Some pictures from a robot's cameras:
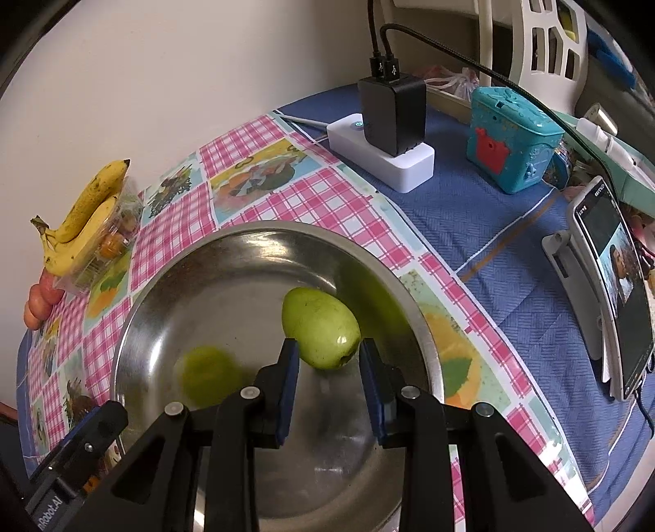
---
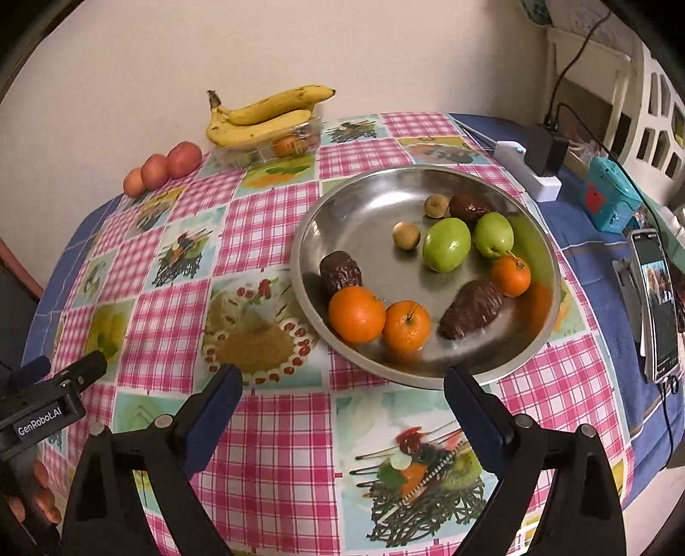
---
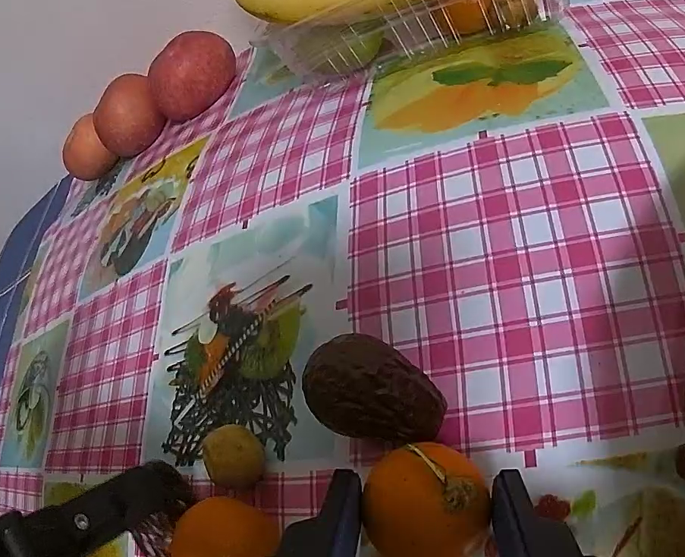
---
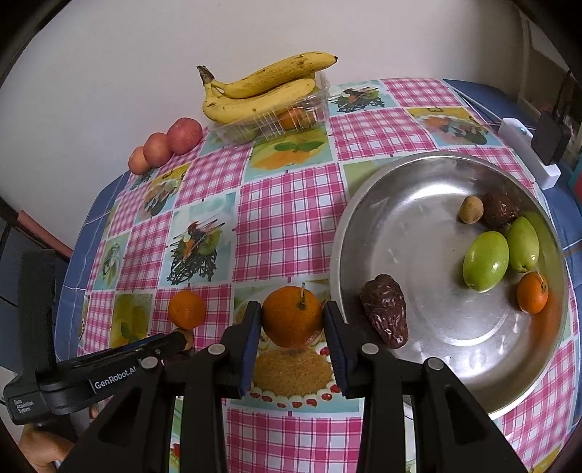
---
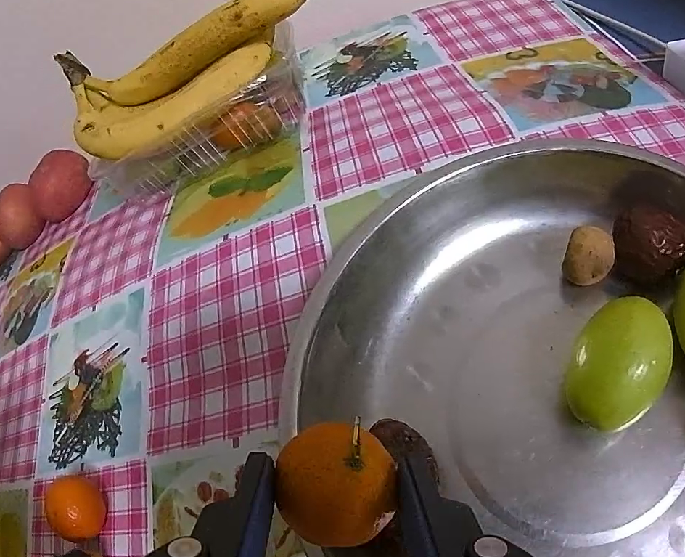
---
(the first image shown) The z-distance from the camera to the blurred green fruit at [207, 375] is 16.0 centimetres.
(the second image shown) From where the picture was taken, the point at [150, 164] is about 39.5 centimetres away.
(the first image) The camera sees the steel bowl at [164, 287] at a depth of 17.5 centimetres.
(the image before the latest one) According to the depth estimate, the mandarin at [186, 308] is 18.9 centimetres from the camera.
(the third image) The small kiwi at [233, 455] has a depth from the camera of 15.8 centimetres.
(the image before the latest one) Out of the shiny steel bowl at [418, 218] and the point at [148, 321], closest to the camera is the shiny steel bowl at [418, 218].
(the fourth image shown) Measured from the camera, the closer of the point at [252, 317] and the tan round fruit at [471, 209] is the point at [252, 317].
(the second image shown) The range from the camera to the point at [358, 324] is 16.1 centimetres.
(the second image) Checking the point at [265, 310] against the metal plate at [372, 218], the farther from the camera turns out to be the metal plate at [372, 218].
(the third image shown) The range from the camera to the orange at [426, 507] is 10.2 centimetres.
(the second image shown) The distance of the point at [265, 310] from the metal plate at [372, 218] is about 14.3 centimetres.
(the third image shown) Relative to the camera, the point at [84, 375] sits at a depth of 27.5 centimetres.
